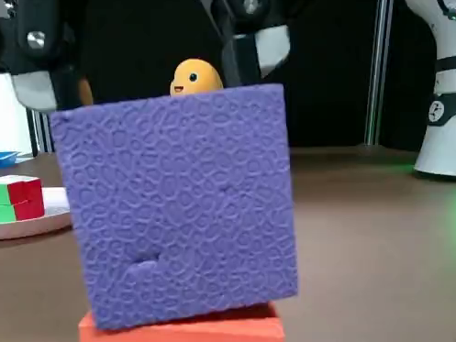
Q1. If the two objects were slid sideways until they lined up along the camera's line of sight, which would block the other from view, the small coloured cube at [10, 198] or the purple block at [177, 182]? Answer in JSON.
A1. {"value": "the purple block"}

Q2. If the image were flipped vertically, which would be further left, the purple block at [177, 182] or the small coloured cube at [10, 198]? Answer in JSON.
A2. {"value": "the small coloured cube"}

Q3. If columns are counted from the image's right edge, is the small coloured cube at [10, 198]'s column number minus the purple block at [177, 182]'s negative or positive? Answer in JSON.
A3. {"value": "positive"}

